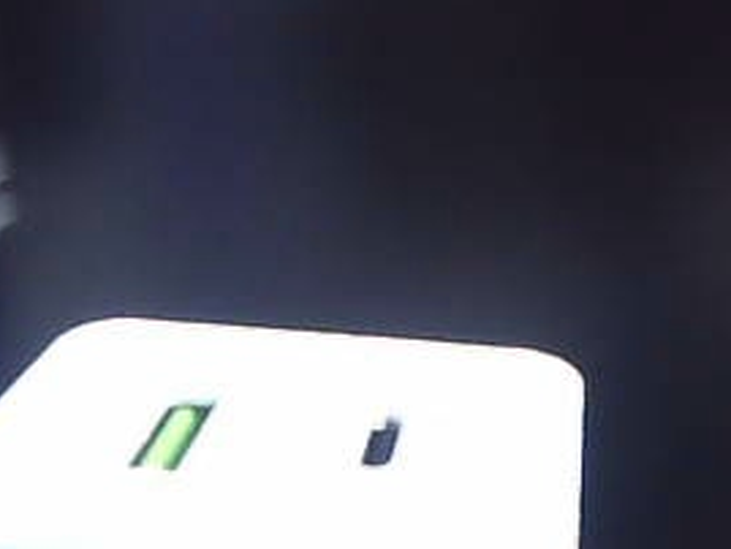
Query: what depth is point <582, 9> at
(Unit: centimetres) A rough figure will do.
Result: Approximately 31 cm.
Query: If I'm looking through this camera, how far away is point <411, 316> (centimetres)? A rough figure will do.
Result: Approximately 34 cm.
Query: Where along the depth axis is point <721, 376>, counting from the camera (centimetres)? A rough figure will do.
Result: Approximately 31 cm.
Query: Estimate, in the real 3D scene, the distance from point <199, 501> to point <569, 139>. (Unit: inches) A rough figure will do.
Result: Approximately 10 in.
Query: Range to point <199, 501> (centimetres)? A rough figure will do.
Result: Approximately 8 cm.
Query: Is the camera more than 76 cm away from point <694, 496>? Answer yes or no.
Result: No.
